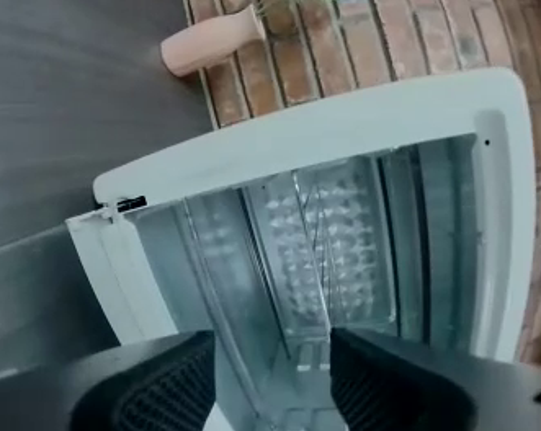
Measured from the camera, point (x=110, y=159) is 18.5 centimetres away.
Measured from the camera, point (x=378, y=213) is 35.0 centimetres away.
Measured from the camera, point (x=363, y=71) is 33.3 centimetres away.
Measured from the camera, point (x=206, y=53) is 27.2 centimetres away.
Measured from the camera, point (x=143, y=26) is 23.6 centimetres away.
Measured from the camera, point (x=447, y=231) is 15.5 centimetres away.
